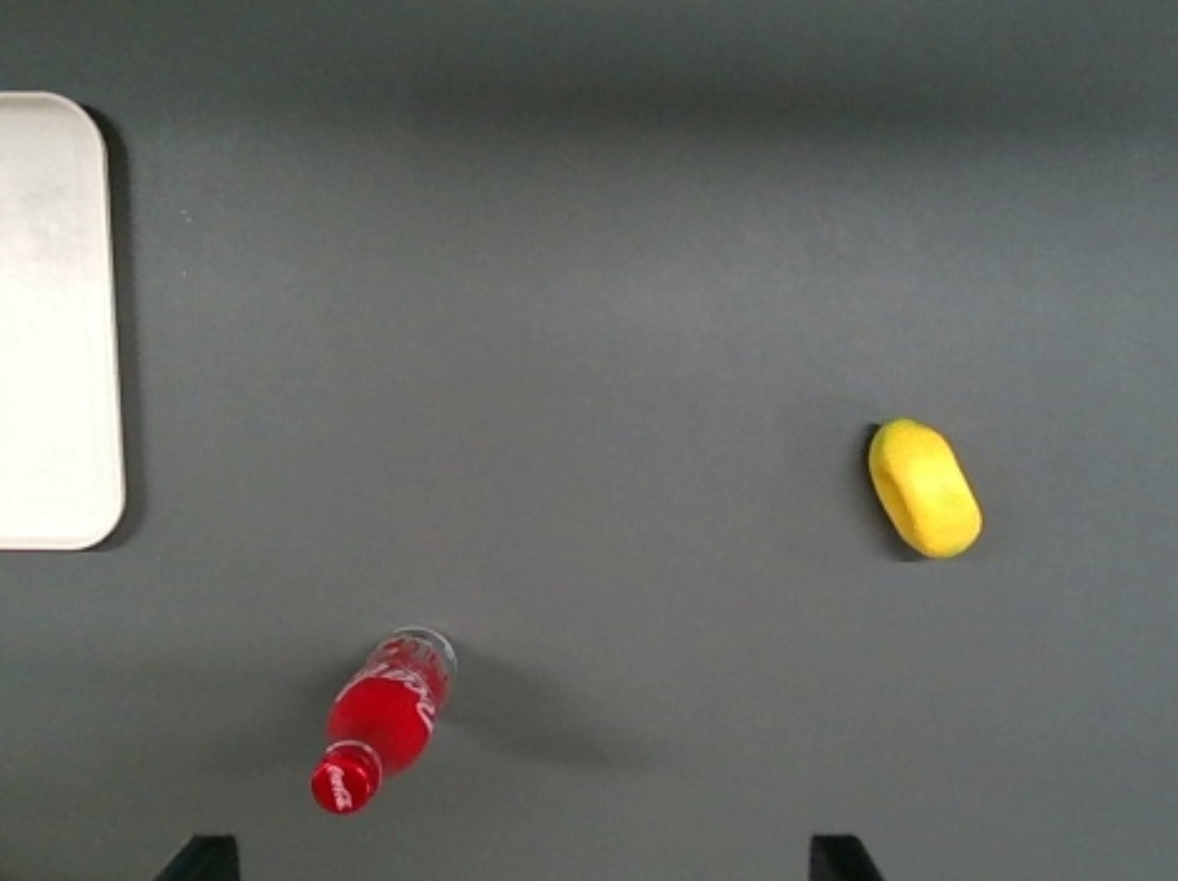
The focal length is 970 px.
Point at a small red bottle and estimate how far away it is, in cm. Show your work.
Pixel: (380, 721)
Edge pixels: (336, 698), (426, 743)
Span in pixels = sqrt((426 - 336)**2 + (743 - 698)**2) = 101 px
True span ~ 5.1 cm
Depth = focal length * true span / span in pixels = 970 * 5.1 / 101 = 49.0 cm
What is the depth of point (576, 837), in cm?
63.0
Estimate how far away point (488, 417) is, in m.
0.59
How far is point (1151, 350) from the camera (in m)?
0.59
